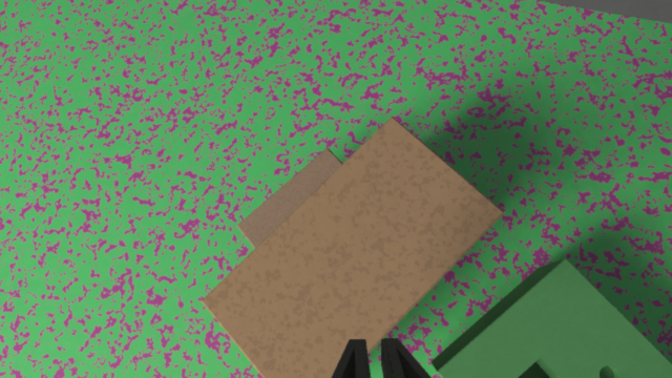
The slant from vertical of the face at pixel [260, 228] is 90 degrees.
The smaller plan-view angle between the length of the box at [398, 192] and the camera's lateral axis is 44 degrees.
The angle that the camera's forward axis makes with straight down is 18 degrees.
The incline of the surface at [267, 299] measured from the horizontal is 0 degrees.
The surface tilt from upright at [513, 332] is 90 degrees.
